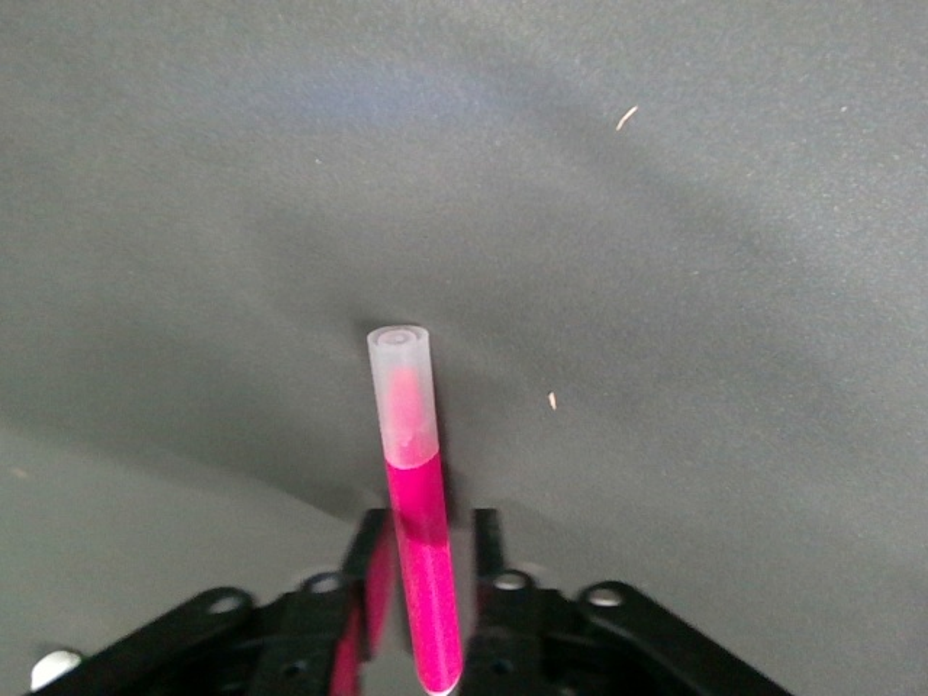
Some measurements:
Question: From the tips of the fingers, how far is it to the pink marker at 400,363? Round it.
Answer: The pink marker at 400,363 is located 6 cm from the end effector's fingertips.

